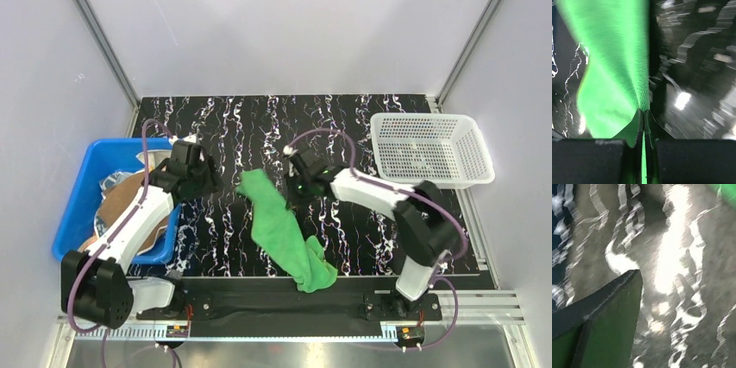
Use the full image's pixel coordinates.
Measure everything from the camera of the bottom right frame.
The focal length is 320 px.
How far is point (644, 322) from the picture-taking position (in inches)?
11.20

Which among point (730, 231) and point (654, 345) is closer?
point (730, 231)

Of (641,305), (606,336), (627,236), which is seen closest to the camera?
(606,336)

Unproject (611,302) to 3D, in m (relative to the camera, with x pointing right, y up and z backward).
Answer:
(-0.010, -0.008, -0.108)

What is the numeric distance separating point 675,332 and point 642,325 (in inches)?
1.19

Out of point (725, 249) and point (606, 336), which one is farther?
point (725, 249)

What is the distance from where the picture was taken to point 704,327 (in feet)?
0.959

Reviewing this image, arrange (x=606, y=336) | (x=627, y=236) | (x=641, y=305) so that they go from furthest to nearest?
(x=641, y=305), (x=627, y=236), (x=606, y=336)

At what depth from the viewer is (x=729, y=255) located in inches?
10.62

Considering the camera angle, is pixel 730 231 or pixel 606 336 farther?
pixel 730 231

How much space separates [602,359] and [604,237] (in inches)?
6.45

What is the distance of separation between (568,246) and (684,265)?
3.70 inches

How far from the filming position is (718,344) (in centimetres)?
30.0

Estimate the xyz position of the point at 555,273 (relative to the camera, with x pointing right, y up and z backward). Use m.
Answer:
(-0.067, 0.002, -0.262)

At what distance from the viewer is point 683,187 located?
246 mm

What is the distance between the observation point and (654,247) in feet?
0.857

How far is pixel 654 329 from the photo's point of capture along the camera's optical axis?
288 mm

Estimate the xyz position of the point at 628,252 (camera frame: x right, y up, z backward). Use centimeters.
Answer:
(-1.1, 1.9, -26.1)

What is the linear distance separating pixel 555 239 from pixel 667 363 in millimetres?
148

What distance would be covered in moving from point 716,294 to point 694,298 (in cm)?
2.0

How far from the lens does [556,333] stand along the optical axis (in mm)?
80

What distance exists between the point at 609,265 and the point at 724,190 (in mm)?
112

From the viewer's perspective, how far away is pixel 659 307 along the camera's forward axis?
0.921ft
